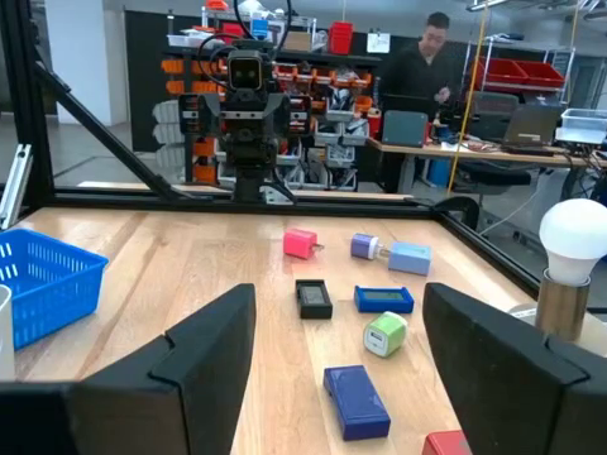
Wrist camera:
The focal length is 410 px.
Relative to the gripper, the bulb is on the right.
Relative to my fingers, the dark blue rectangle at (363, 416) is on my right.
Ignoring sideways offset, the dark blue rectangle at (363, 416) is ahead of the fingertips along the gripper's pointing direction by 12.6 centimeters.
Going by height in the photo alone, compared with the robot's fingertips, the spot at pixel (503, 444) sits lower.
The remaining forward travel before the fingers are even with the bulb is 22.6 centimeters.
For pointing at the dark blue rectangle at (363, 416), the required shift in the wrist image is down.
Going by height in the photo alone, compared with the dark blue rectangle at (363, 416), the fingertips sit higher.
